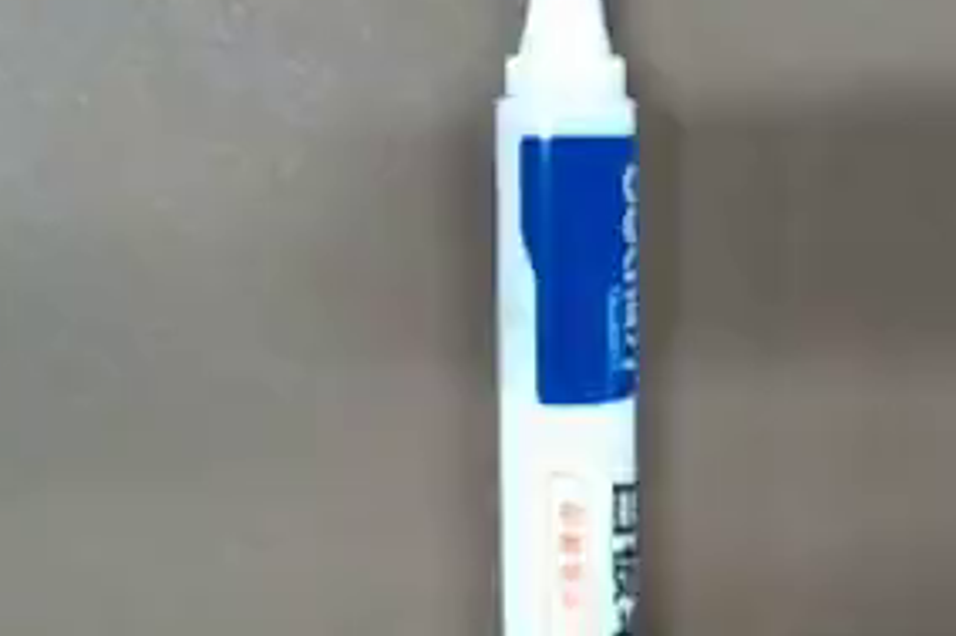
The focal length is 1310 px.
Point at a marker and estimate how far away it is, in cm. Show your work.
Location: (567, 176)
Edges: (503, 461), (634, 460)
Apparent size = √((634 - 503)² + (461 - 460)²) = 131 px
Physical size ≈ 1.4 cm
Distance = focal length · physical size / apparent size = 1310 · 1.4 / 131 = 14.0 cm
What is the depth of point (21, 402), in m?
0.15
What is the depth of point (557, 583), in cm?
13.7
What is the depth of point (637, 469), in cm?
15.0
